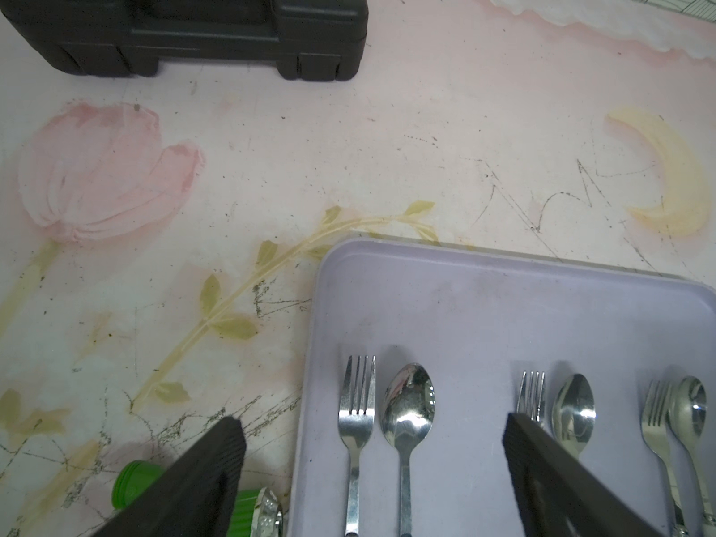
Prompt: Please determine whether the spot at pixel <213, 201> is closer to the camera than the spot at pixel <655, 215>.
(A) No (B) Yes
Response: B

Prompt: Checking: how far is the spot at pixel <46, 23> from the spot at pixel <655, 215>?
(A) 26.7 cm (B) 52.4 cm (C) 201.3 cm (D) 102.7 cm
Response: B

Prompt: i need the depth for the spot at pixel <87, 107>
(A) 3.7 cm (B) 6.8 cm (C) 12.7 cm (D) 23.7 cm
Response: D

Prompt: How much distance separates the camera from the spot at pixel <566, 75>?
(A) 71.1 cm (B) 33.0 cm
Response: B

